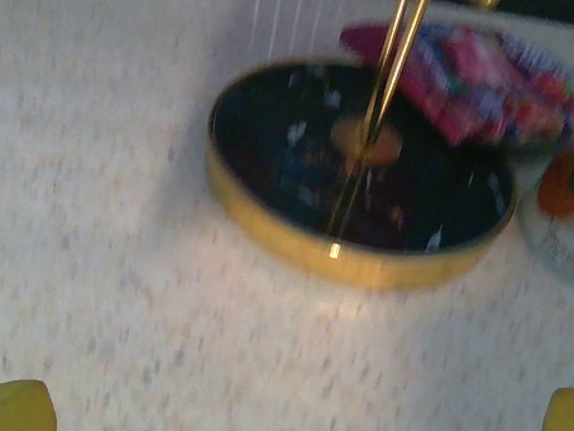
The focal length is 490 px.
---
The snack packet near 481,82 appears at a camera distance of two hundred seventy-seven millimetres.
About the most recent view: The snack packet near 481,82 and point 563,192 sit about eighty-six millimetres from each other.
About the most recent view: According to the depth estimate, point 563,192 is two hundred twenty-one millimetres from the camera.
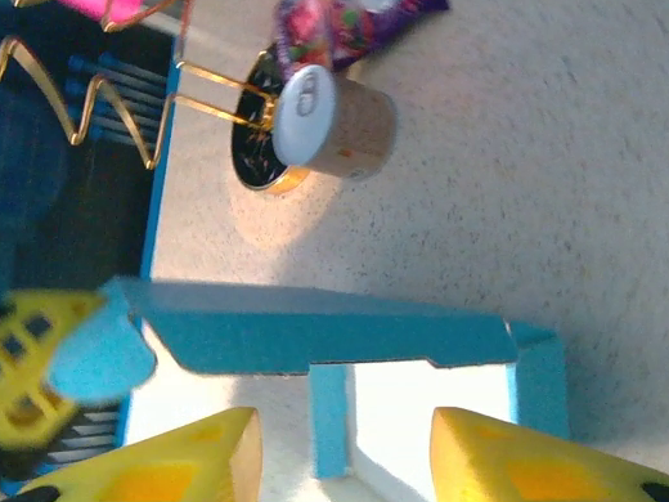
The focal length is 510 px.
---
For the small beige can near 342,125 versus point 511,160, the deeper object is the small beige can near 342,125.
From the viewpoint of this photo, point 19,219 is seven hundred millimetres away.
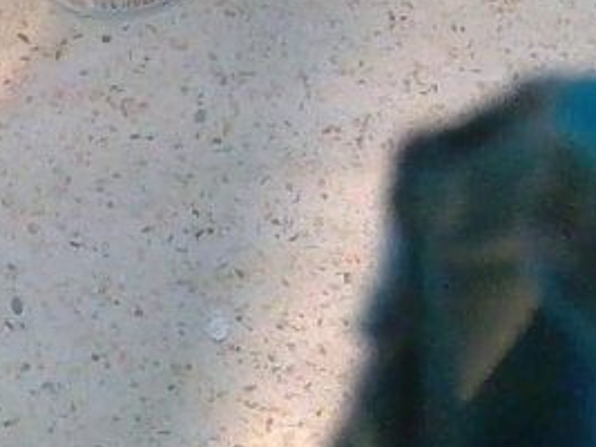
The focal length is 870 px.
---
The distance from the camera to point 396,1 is three hundred ten millimetres.
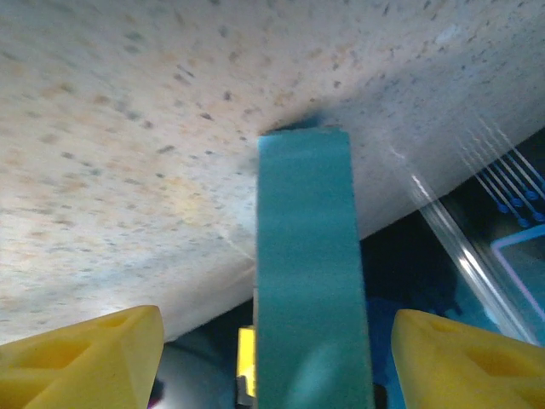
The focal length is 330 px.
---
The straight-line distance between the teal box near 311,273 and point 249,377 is one hundred eighty-six millimetres.
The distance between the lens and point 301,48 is seventy-eight millimetres.
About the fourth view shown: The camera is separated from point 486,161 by five hundred fifty-five millimetres.
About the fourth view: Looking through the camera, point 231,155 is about one hundred seven millimetres away.
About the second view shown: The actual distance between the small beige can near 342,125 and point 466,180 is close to ninety-three millimetres.
